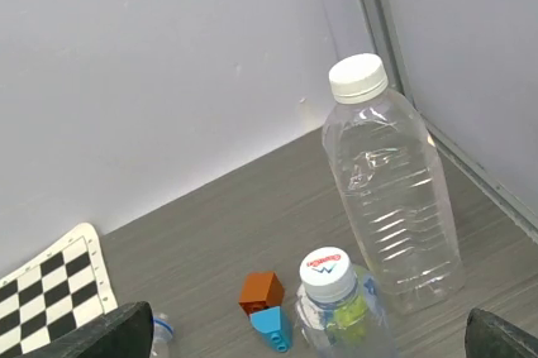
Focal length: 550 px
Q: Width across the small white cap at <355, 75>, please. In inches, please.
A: I'd estimate 1.5 in.
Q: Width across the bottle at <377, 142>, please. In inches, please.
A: I'd estimate 3.1 in.
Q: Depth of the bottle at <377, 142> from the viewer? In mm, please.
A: Roughly 401 mm.
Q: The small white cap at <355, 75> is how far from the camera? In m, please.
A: Somewhere near 0.381 m.
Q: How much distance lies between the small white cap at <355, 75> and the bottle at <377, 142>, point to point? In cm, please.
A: Straight line: 5.0 cm.
